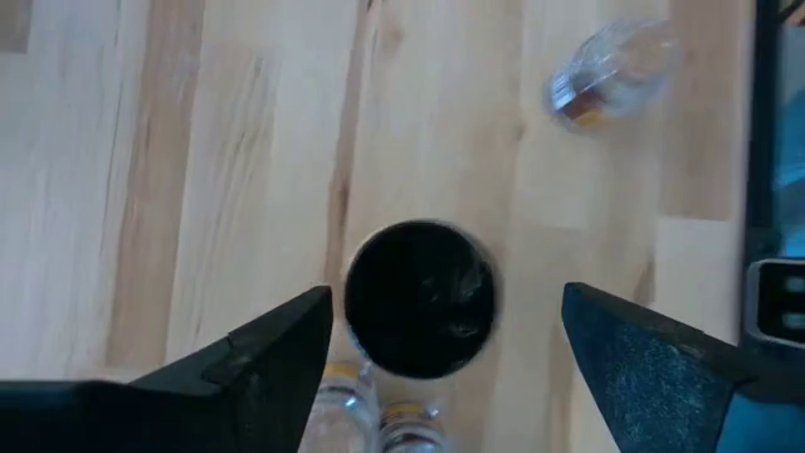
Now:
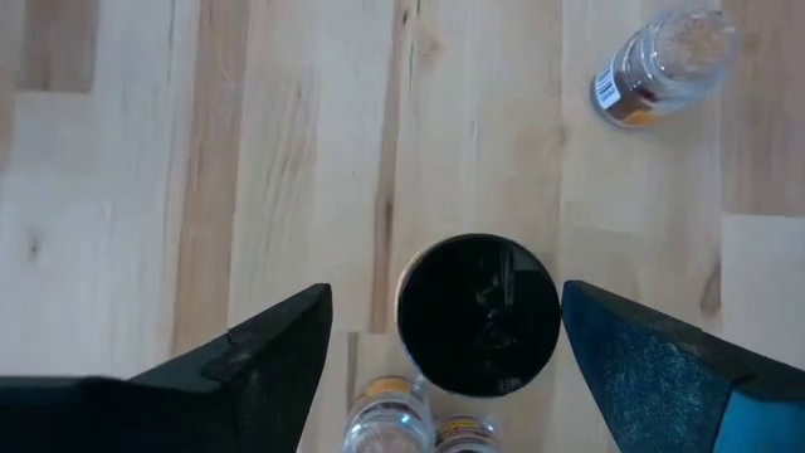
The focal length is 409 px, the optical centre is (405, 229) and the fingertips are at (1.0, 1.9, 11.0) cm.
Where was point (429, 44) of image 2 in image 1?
[392, 32]
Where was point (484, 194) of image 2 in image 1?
[440, 184]
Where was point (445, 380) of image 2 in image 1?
[393, 365]
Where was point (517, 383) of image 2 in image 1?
[460, 363]
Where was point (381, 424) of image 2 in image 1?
[326, 407]
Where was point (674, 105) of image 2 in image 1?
[621, 109]
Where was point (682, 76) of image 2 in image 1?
[629, 82]
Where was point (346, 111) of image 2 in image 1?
[305, 93]
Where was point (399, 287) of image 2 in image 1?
[348, 270]
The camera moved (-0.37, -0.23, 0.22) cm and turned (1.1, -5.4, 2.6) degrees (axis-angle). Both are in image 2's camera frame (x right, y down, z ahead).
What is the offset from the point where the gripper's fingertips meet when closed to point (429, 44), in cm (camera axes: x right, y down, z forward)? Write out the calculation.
Match in image 1: (392, 32)
Lens distortion: small
With the camera's turn undone = (392, 32) rotated by (-1.1, 5.4, -2.6) degrees = (422, 41)
Shift in x = 422 - 429 = -7 px, too small to triangulate
Depth by eye ≈ 22.6 cm
Right of the camera = (x - centre x) × depth / focal length = (429 - 405) × 22.6 / 409 = 1.3 cm
Down from the camera = (y - centre y) × depth / focal length = (44 - 229) × 22.6 / 409 = -10.2 cm
Offset = (right, down, depth) - fingertips = (1.3, -10.2, 22.6) - (1.0, 1.9, 11.0) = (0.3, -12.1, 11.6) cm
Between the fingers? no
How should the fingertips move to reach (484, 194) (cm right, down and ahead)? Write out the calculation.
Match in image 1: (440, 184)
Lens distortion: small
With the camera's turn undone = (440, 184) rotated by (-1.1, 5.4, -2.6) degrees = (477, 189)
Shift in x = 477 - 484 = -7 px, too small to triangulate
Depth by eye ≈ 22.0 cm
Right of the camera = (x - centre x) × depth / focal length = (484 - 405) × 22.0 / 409 = 4.2 cm
Down from the camera = (y - centre y) × depth / focal length = (194 - 229) × 22.0 / 409 = -1.9 cm
Offset = (right, down, depth) - fingertips = (4.2, -1.9, 22.0) - (1.0, 1.9, 11.0) = (3.2, -3.8, 11.0) cm
Between the fingers? no
